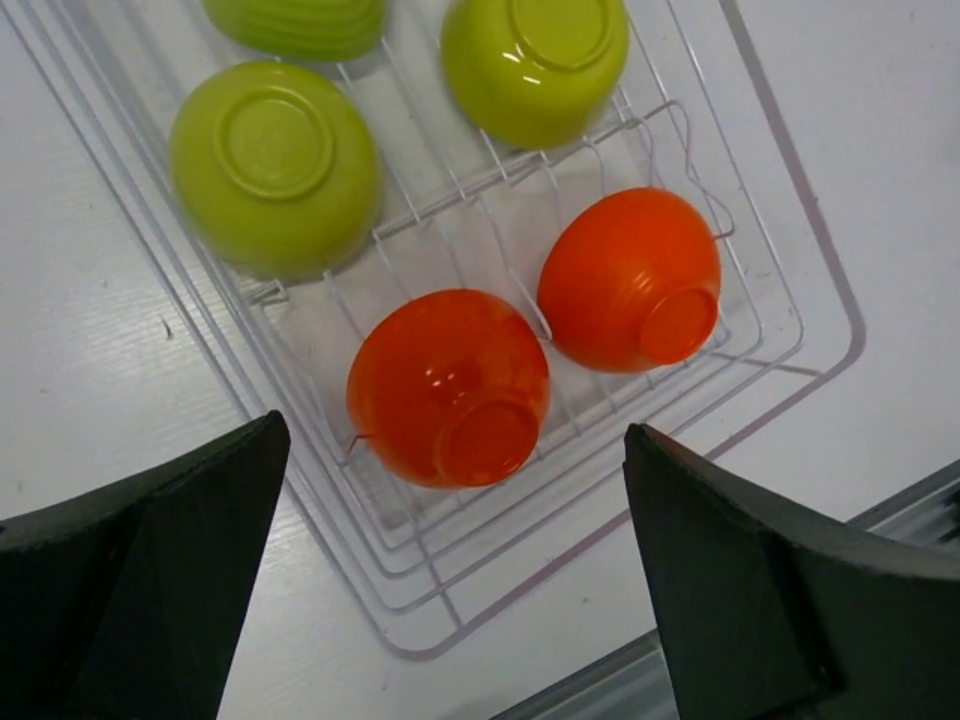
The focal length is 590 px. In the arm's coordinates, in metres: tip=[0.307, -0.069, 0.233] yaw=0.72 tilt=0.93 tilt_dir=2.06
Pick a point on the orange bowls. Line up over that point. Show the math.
Orange bowls: pixel (450, 387)
Where the gripper would land: (387, 405)
Gap right in the image ≈ 0.027 m
Gap up in the image ≈ 0.008 m
Image right, in the arm's axes = (cos(yaw), sin(yaw)) = (cos(0.72), sin(0.72)) = (0.752, 0.659)
Image up, in the arm's axes = (-sin(yaw), cos(yaw)) = (-0.659, 0.752)
Move = gap right × image right + gap up × image up = 0.027 × (0.752, 0.659) + 0.008 × (-0.659, 0.752) = (0.015, 0.024) m
Goal = tip + move = (0.307, -0.069) + (0.015, 0.024) = (0.322, -0.045) m
Length of the move = √(0.015² + 0.024²) = 0.028 m
Lined up already (within 0.02 m)? 0.028 ≥ 0.02, so no
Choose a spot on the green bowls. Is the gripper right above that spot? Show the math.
Green bowls: pixel (275, 165)
Where the gripper would land: (387, 405)
Gap right in the image ≈ -0.052 m
Gap up in the image ≈ 0.108 m
Image right, in the arm's axes = (cos(yaw), sin(yaw)) = (cos(0.72), sin(0.72)) = (0.752, 0.659)
Image up, in the arm's axes = (-sin(yaw), cos(yaw)) = (-0.659, 0.752)
Move = gap right × image right + gap up × image up = -0.052 × (0.752, 0.659) + 0.108 × (-0.659, 0.752) = (-0.110, 0.047) m
Goal = tip + move = (0.307, -0.069) + (-0.110, 0.047) = (0.197, -0.022) m
Length of the move = √((-0.110)² + 0.047²) = 0.120 m
Lined up (within 0.02 m)? 0.120 ≥ 0.02, so no
